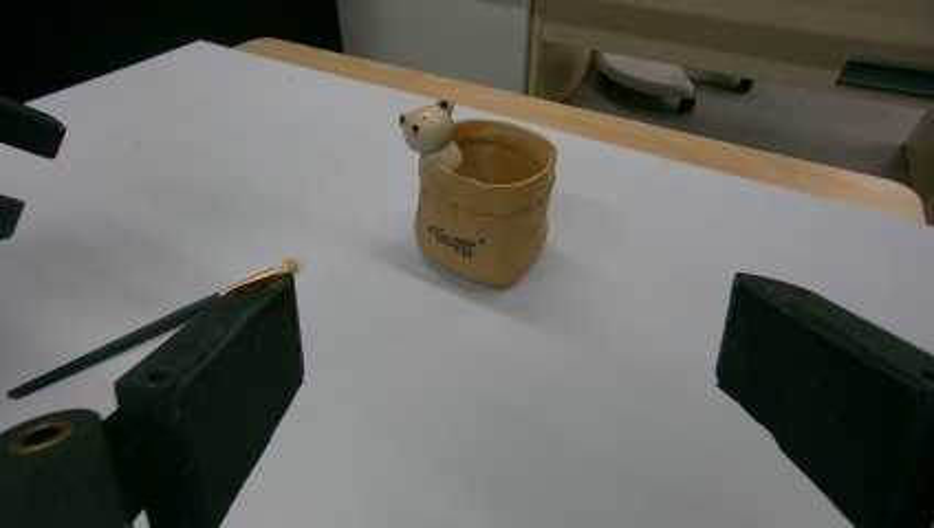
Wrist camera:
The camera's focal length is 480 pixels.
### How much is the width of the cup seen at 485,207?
Probably around 7.4 cm.

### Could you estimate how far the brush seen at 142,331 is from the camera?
About 27.2 cm.

